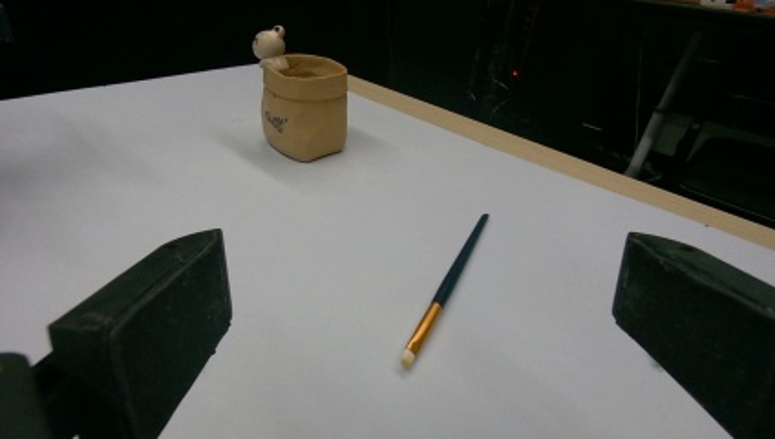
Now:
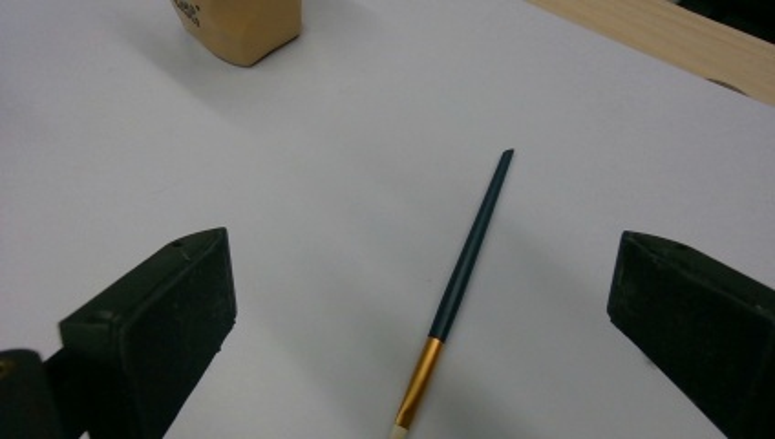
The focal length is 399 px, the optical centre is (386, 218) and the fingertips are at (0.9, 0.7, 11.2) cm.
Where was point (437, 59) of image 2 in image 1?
[436, 170]
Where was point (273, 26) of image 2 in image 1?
[330, 138]
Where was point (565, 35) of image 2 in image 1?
[523, 166]
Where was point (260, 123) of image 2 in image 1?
[312, 190]
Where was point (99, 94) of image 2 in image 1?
[199, 166]
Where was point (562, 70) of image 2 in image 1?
[520, 181]
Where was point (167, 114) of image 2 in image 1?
[246, 180]
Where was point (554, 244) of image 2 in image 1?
[521, 265]
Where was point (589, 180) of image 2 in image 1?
[543, 234]
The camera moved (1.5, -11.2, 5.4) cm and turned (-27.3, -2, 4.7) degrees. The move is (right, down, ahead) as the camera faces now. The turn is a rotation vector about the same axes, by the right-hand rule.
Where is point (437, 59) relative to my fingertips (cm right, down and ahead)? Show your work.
Same point in image 1: (436, 170)
Lens distortion: small
Without the rotation = (436, 170) rotated by (27.3, 2, -4.7) degrees = (448, -59)
Shift in y = -59 − 59 = -118 px
Pixels from centre = -59 − 218 = -277 px
Depth = (focal length × move down − pixels from centre × move ahead) / shift = (399 × (-11.2) − (-277) × 5.4) / (-118) = (-4468.8 − (-1495.8)) / (-118) = -2973 / (-118) = 25.2 cm
Right of the camera = (x − centre x) × depth / focal length = (437 − 386) × 25.2 / 399 = 3.2 cm
Down from the camera = (y − centre y) × depth / focal length = (59 − 218) × 25.2 / 399 = -10.0 cm
From the fingertips = (right, down, depth) − fingertips = (3.2, -10.0, 25.2) − (0.9, 0.7, 11.2) = (2.3, -10.7, 14.0) cm
Would the fingertips close on that exact spot? no
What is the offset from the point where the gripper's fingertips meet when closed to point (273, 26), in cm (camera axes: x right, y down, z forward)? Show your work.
Same point in image 1: (330, 138)
Lens distortion: small
Without the rotation = (330, 138) rotated by (27.3, 2, -4.7) degrees = (315, -93)
Shift in y = -93 − 26 = -119 px
Pixels from centre = -93 − 218 = -311 px
Depth = (focal length × move down − pixels from centre × move ahead) / shift = (399 × (-11.2) − (-311) × 5.4) / (-119) = (-4468.8 − (-1679.4)) / (-119) = -2789.4 / (-119) = 23.4 cm
Right of the camera ≈ -6.7 cm
Down from the camera ≈ -11.4 cm
From the fingertips = (right, down, depth) − fingertips = (-6.7, -11.4, 23.4) − (0.9, 0.7, 11.2) = (-7.6, -12.1, 12.2) cm
Would the fingertips close on that exact spot? no
